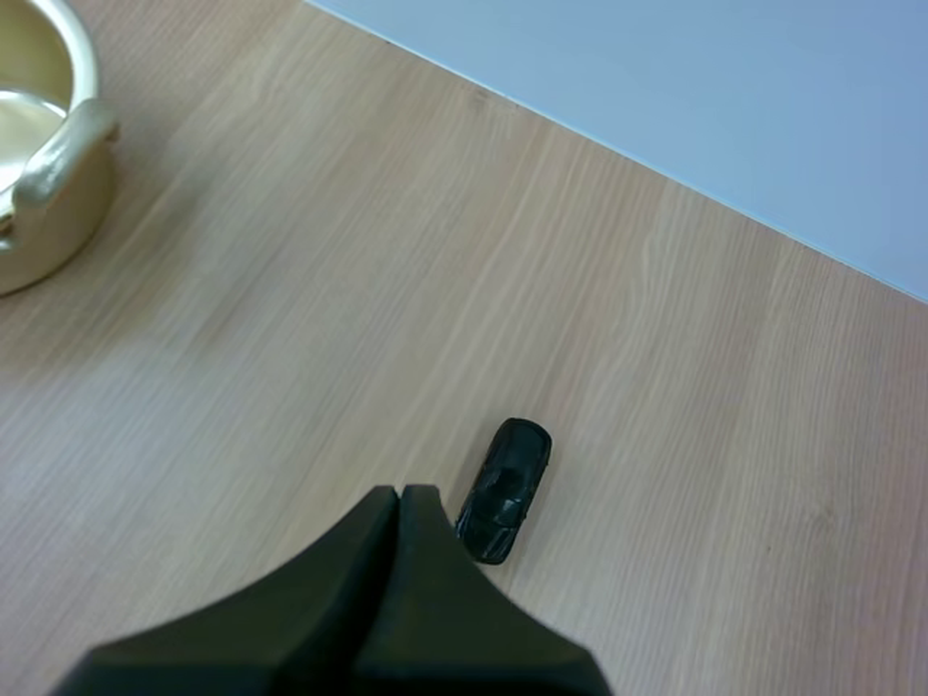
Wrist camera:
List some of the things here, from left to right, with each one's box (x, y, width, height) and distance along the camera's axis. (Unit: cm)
1. gold metal pot: [0, 0, 117, 294]; 19.9 cm
2. black toy car: [455, 419, 96, 145]; 25.2 cm

